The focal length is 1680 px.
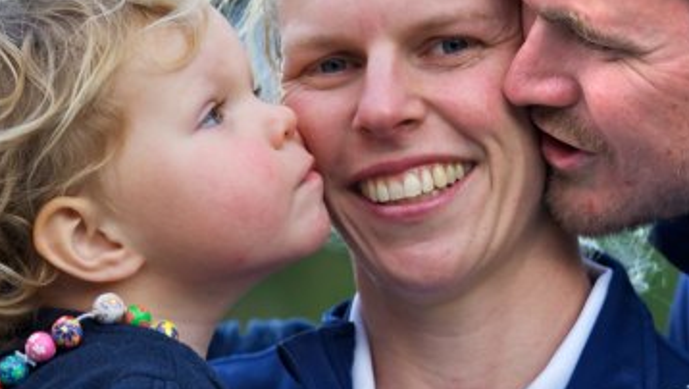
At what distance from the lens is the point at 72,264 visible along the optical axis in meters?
2.49

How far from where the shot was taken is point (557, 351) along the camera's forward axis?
9.28 ft

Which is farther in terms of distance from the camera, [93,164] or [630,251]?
[630,251]

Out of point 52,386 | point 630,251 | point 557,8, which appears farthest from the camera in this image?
point 630,251

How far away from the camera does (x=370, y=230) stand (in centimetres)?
281

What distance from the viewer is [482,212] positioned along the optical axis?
9.07ft

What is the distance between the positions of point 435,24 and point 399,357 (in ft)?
1.96

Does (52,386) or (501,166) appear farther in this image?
(501,166)

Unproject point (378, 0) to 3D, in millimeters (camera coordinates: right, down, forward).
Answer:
(54, -313, 2704)

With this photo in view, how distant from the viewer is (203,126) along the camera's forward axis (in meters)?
2.59

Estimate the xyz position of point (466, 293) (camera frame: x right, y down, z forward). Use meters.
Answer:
(0.21, 0.17, 2.83)

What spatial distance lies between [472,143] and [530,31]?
0.22 meters

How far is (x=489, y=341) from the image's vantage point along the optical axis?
2845 mm

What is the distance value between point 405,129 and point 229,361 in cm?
67

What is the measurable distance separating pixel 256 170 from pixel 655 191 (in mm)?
777

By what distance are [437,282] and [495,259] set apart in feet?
0.38

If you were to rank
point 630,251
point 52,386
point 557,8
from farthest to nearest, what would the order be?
1. point 630,251
2. point 557,8
3. point 52,386

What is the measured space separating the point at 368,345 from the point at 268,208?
17.8 inches

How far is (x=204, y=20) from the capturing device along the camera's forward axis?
2.63m

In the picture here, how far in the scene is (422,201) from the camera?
9.05ft

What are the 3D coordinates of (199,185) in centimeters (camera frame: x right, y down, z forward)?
(-22, -1, 254)

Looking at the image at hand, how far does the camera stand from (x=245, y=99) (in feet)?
8.72
